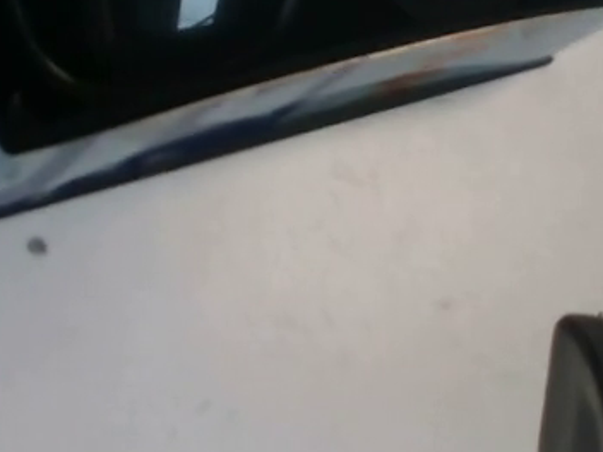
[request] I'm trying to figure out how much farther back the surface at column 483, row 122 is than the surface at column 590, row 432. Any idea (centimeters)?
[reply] That's about 18.6 cm.
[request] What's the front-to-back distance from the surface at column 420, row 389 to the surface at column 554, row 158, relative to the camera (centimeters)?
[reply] The gap is 4.6 cm.
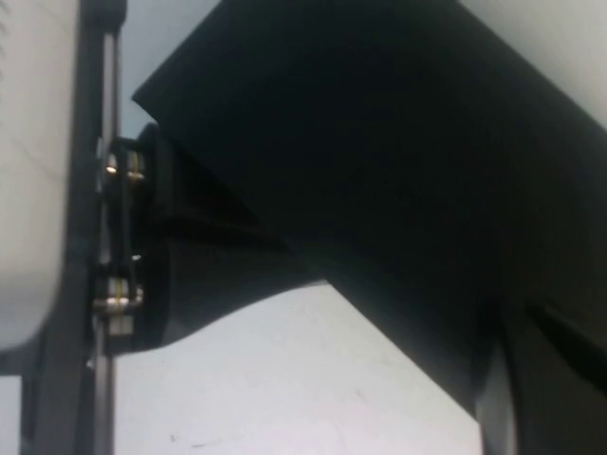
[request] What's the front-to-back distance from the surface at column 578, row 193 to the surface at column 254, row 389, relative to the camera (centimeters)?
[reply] The gap is 5.4 cm.
